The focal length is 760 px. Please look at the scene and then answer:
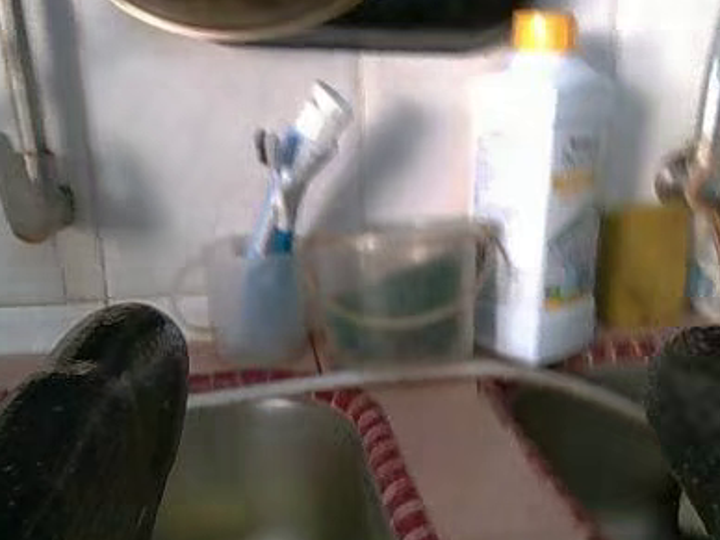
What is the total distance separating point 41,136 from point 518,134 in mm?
306

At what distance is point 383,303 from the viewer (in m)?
0.46

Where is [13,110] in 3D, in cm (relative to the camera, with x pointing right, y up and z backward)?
(-22.0, 10.1, -47.5)

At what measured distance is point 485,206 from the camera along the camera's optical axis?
1.660 feet

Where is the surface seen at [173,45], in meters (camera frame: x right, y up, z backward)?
(-0.126, 0.151, -0.507)

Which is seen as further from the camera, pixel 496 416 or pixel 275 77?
pixel 275 77

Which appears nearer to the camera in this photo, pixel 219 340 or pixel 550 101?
pixel 550 101

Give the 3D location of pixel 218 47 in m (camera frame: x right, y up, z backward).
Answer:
(-0.097, 0.151, -0.511)

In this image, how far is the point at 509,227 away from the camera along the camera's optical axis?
0.49 m

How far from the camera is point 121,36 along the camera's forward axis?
1.639ft

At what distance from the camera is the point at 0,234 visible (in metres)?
0.52

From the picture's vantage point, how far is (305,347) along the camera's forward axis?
525 mm

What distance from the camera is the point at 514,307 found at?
0.50 m

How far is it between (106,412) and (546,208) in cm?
42.9

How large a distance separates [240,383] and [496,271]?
0.19 m

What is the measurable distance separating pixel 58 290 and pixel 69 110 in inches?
5.06

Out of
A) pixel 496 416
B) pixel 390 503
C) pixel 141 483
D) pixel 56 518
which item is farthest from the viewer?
pixel 496 416

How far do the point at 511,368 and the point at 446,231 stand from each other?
10.1cm

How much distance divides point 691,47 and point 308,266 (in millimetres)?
343

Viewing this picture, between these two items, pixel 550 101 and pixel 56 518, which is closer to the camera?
pixel 56 518

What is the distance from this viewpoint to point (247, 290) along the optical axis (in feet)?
1.62

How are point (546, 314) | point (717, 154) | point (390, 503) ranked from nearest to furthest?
point (390, 503)
point (546, 314)
point (717, 154)

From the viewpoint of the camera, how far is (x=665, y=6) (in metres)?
0.56
